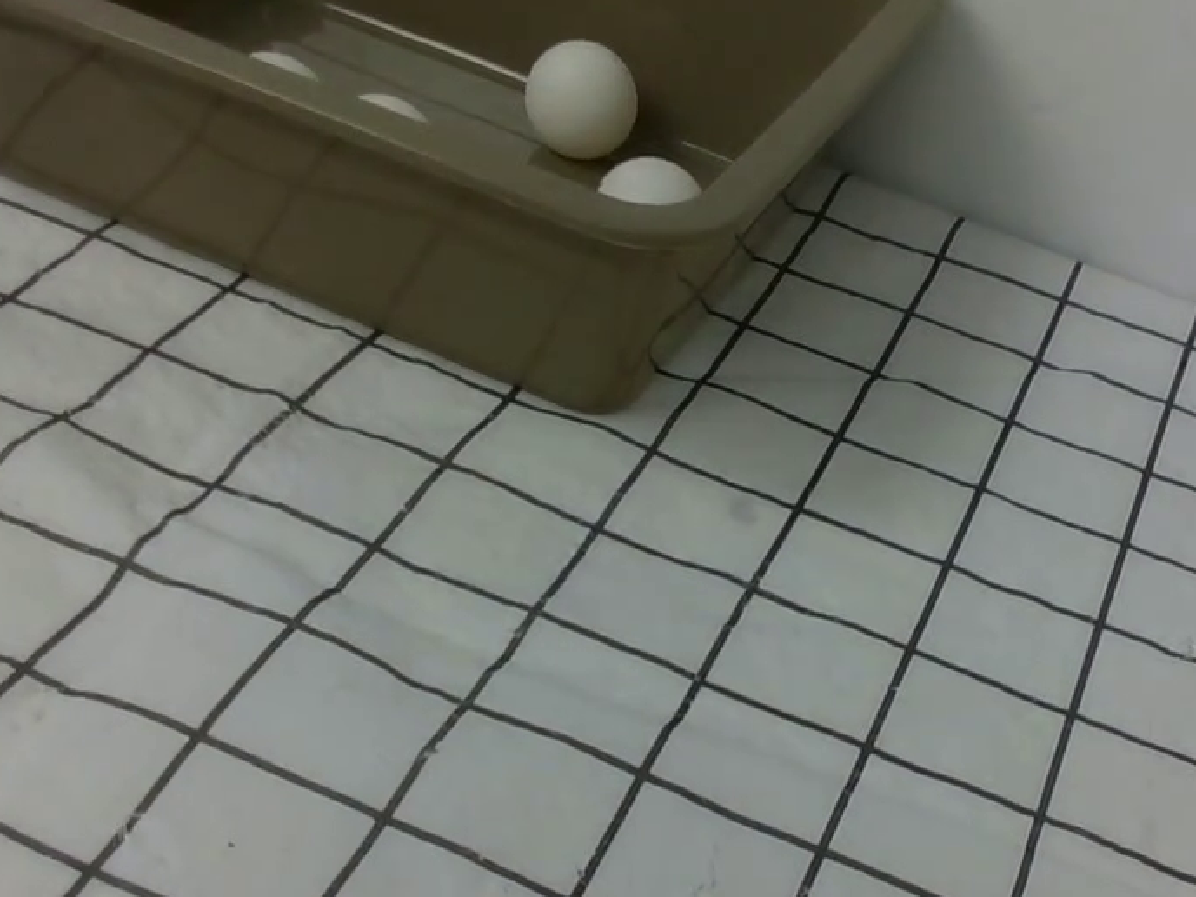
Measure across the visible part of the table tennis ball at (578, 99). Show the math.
Actual span ≈ 4.0 cm
Edges: (525, 99), (637, 99)
Apparent span = 637 - 525 = 112 px
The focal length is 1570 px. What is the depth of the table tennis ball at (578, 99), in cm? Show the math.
Depth = focal length * actual span / apparent span = 1570 * 4.0 / 112 = 56.1 cm
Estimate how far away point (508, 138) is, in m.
0.582
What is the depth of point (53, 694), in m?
0.373
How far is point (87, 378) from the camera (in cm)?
45.0
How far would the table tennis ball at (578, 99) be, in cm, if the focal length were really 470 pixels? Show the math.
Depth = focal length * actual span / apparent span = 470 * 4.0 / 112 = 16.8 cm
